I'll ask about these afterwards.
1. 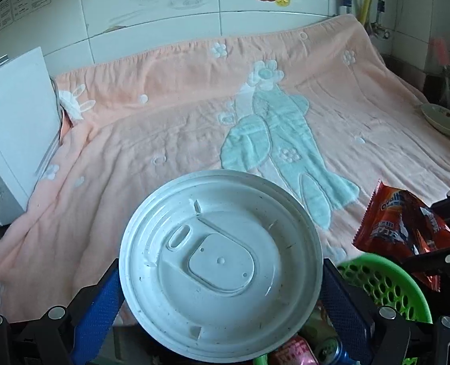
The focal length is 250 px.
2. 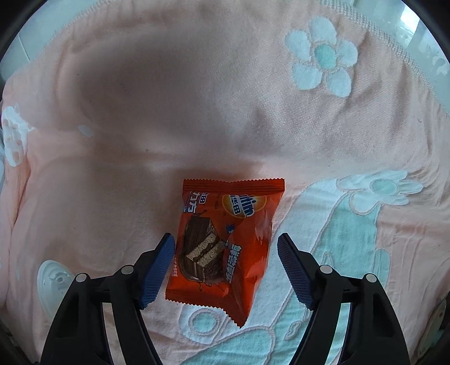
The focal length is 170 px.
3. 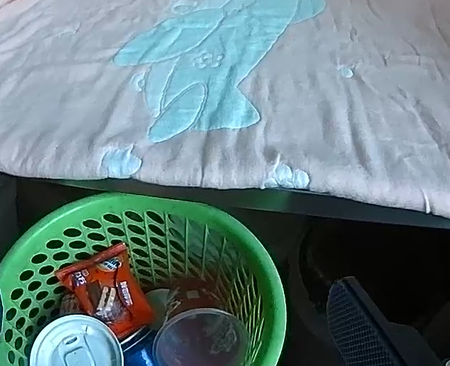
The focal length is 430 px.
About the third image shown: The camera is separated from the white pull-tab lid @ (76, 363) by 14.5 inches.
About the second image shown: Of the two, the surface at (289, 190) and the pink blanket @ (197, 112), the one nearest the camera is the pink blanket @ (197, 112).
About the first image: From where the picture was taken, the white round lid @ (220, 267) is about 4.5 inches away.
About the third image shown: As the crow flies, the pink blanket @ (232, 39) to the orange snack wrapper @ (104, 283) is 13.6 inches.
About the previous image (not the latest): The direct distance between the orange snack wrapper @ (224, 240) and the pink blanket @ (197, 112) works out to 3.1 inches.
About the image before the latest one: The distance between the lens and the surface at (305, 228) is 5.7 inches.
